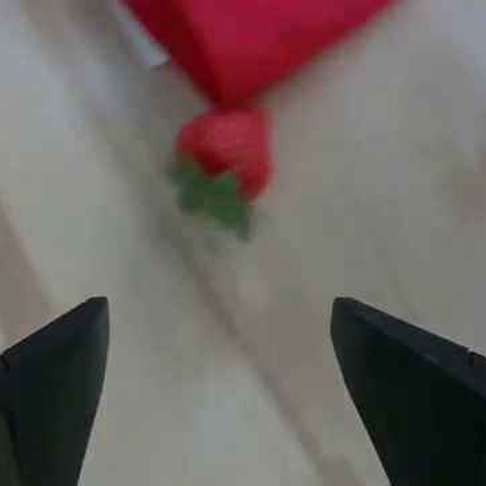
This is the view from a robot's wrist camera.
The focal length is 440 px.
Only counting the approach direction, the small red toy strawberry at (226, 161) is forward of the fingertip plane by 0.04 m.
According to the wrist camera, the small red toy strawberry at (226, 161) sits relative to the claw's center line at 0.03 m up.
